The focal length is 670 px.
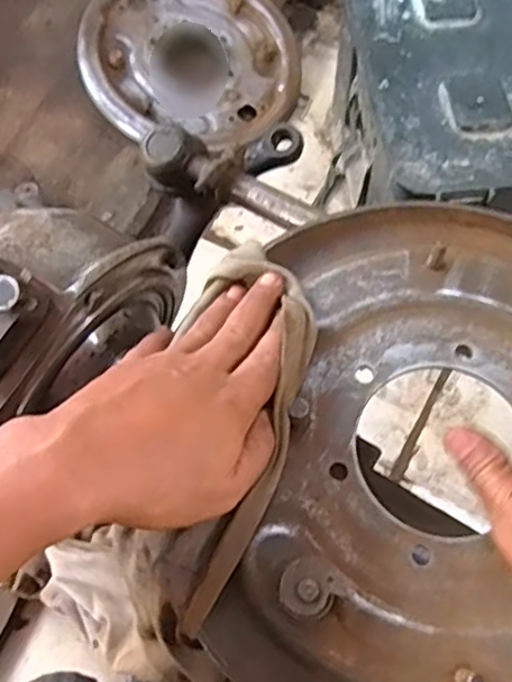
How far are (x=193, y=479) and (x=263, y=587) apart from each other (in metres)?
0.073

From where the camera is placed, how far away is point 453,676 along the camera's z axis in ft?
1.003

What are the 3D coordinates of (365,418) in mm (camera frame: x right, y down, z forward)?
(122, 88, 753)

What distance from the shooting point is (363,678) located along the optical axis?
307mm

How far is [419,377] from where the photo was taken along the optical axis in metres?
0.764

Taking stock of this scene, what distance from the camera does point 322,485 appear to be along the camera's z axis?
0.347 m

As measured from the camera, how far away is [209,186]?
456 millimetres

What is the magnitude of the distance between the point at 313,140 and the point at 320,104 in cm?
6.6

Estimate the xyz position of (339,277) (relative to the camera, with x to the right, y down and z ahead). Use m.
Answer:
(0.048, -0.036, 0.391)

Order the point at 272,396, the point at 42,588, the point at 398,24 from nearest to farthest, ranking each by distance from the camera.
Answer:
1. the point at 272,396
2. the point at 42,588
3. the point at 398,24

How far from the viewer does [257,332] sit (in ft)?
1.193

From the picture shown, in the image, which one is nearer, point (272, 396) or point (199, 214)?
point (272, 396)

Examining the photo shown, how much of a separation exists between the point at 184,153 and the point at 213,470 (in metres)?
0.263

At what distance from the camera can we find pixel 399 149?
0.636 m

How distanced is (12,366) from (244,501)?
0.149 meters

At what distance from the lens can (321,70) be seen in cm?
96.9

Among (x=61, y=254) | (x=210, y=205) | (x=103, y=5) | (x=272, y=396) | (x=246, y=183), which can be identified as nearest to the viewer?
(x=272, y=396)

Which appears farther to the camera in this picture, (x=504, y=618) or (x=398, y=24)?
(x=398, y=24)

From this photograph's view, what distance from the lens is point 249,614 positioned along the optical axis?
32.7 centimetres

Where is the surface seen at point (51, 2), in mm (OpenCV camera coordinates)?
(-309, -509, 1032)

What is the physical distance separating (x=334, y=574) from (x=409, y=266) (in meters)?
0.182

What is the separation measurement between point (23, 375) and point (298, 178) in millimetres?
609

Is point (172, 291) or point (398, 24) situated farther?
point (398, 24)
